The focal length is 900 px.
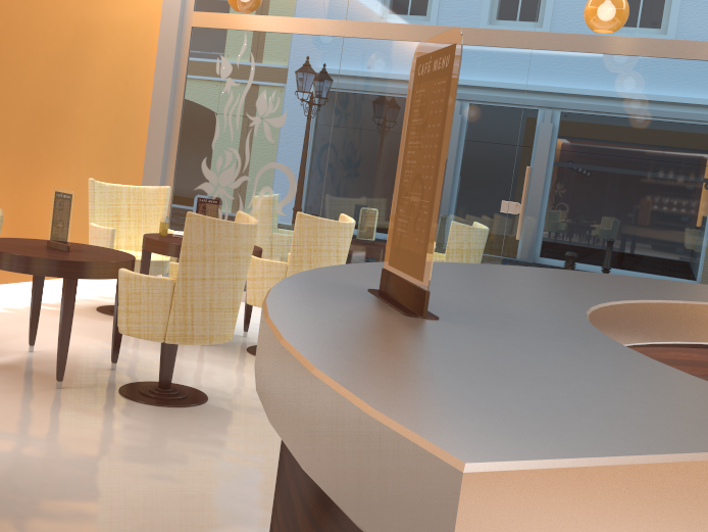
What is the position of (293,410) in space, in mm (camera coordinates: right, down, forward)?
(-62, 146, 914)

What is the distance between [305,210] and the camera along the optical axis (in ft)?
26.8

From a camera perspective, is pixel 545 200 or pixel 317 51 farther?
pixel 317 51

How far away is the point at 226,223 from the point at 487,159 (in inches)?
145

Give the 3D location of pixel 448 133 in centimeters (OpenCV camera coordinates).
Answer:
(13, -19, 127)

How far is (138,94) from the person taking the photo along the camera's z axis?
8.30 metres

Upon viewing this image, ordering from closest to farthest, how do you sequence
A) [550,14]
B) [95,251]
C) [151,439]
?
[151,439], [95,251], [550,14]

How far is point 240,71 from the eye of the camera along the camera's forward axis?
8304mm

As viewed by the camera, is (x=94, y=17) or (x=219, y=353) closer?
(x=219, y=353)

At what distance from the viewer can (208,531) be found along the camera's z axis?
3.15 m

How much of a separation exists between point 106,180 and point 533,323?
7.15 meters

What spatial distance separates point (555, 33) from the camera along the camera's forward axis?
7.38 metres

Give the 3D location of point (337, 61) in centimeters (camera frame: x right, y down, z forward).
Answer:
(-15, -181, 800)

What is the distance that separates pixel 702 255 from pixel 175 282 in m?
4.46

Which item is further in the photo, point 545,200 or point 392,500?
point 545,200

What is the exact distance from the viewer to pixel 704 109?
7.07 metres

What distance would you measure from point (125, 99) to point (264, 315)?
7409mm

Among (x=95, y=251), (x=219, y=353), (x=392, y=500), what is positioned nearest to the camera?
(x=392, y=500)

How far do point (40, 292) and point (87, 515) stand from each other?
8.05 feet

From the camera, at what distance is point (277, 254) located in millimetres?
8275

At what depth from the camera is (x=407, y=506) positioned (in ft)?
2.25

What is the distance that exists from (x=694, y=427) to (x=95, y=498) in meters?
2.82

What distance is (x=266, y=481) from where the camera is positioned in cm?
374
